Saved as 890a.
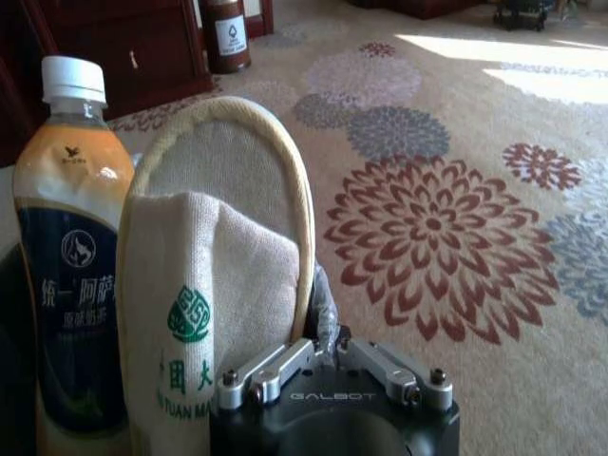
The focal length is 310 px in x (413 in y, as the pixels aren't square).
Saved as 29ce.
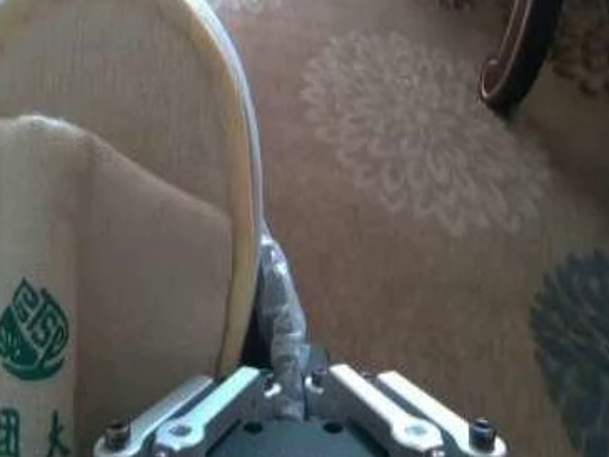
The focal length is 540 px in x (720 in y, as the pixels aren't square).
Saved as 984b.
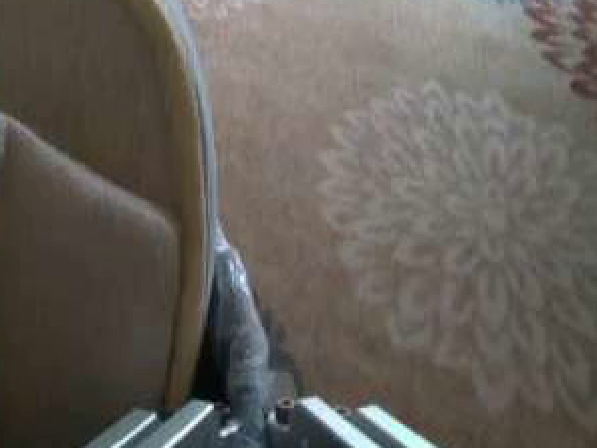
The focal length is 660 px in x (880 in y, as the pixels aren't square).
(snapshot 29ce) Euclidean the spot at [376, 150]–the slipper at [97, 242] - 31 in
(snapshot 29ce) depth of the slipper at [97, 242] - 6 in
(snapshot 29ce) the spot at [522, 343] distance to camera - 29 in
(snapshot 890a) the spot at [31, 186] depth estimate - 7 in
